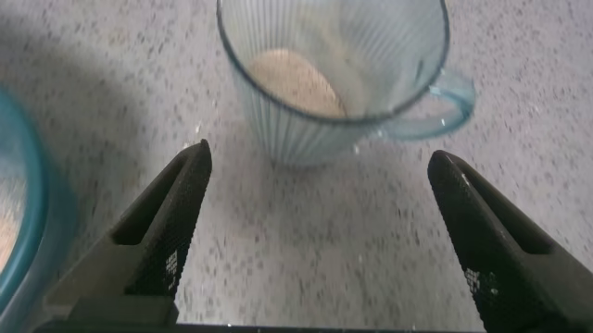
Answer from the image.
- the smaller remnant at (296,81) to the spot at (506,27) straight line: 186 millimetres
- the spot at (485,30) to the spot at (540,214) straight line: 151 millimetres
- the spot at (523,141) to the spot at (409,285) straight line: 143 millimetres
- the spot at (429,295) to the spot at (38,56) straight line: 302 millimetres
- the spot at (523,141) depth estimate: 227 millimetres
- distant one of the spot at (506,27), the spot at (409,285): The spot at (506,27)
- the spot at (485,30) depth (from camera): 244 millimetres
